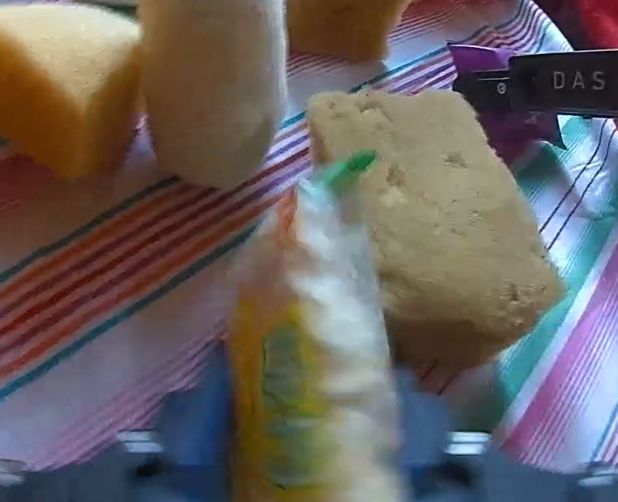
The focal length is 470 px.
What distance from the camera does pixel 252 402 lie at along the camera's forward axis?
92 millimetres

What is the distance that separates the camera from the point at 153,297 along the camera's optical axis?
0.414 ft

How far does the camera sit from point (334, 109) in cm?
13.3

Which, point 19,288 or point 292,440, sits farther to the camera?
point 19,288

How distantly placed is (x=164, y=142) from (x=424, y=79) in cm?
13.9

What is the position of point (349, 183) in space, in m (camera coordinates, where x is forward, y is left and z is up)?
(0.106, -0.009, 0.015)

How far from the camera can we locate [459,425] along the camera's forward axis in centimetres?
13.5

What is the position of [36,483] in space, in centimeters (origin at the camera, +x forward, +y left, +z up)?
(6.6, 4.9, -4.3)

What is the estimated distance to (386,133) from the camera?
0.437ft

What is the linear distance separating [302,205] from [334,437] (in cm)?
4.7

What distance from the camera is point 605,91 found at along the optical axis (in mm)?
111

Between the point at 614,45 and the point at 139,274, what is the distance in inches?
11.79

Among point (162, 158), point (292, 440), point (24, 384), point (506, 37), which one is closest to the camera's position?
point (292, 440)

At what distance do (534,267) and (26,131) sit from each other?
0.456ft

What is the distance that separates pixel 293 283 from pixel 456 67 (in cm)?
16.4

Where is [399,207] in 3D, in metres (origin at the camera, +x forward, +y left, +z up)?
(0.118, -0.023, 0.011)

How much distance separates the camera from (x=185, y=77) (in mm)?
112

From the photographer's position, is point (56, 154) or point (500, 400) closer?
point (56, 154)

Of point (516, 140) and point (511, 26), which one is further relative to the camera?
point (511, 26)

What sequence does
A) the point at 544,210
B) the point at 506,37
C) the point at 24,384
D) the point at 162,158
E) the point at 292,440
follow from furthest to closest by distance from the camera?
the point at 506,37 → the point at 544,210 → the point at 162,158 → the point at 24,384 → the point at 292,440

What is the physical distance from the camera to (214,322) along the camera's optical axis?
0.423 feet

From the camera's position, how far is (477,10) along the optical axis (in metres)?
0.264

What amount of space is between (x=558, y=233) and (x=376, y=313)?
139 millimetres
